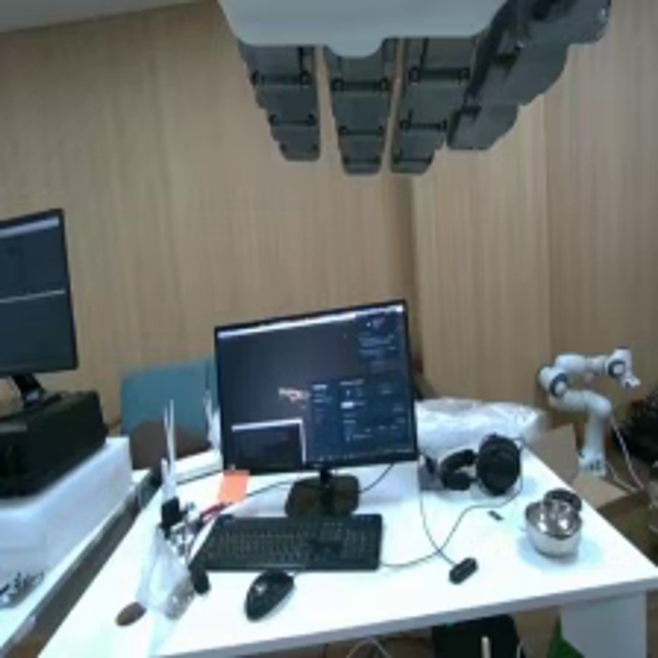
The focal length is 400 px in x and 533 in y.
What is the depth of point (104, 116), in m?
2.88
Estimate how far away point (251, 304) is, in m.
2.99
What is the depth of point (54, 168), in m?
2.93
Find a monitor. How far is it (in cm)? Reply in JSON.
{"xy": [333, 389], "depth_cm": 112.0}
